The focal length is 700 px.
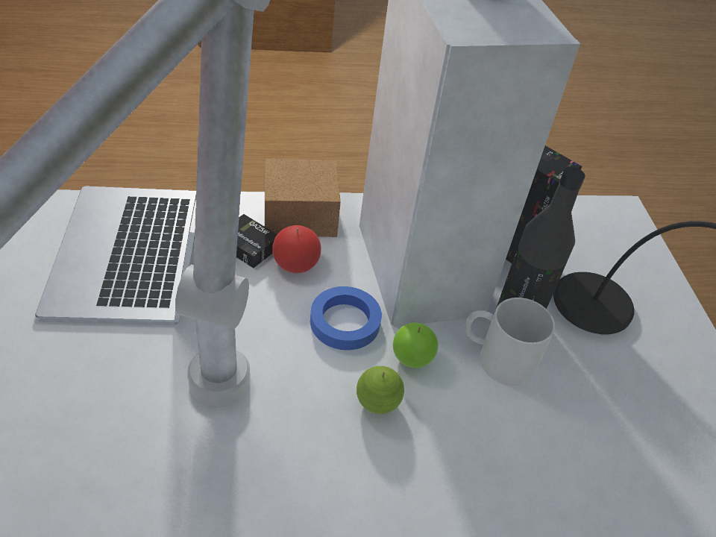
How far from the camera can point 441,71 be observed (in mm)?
805

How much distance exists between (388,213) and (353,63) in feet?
6.982

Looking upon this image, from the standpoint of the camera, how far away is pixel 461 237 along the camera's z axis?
1.006 m

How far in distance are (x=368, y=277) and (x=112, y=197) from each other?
1.602 feet

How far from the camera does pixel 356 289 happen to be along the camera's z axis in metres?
1.142

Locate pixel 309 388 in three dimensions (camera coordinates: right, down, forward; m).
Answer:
(-0.072, 0.176, 1.027)

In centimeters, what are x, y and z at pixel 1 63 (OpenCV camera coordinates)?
(-142.3, -81.6, 277.7)

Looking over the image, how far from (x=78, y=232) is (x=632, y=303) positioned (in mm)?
957

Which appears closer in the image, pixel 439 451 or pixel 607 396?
pixel 439 451

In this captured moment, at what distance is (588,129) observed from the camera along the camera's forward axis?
285.1 centimetres

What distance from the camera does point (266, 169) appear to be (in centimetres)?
124.2

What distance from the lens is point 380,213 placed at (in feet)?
3.714

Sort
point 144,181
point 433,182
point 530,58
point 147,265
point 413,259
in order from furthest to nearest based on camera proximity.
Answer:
point 144,181
point 147,265
point 413,259
point 433,182
point 530,58

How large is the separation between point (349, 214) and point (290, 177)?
0.460ft

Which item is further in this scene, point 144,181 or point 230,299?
point 144,181

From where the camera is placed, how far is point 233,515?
2.891 feet

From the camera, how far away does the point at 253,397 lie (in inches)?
39.60
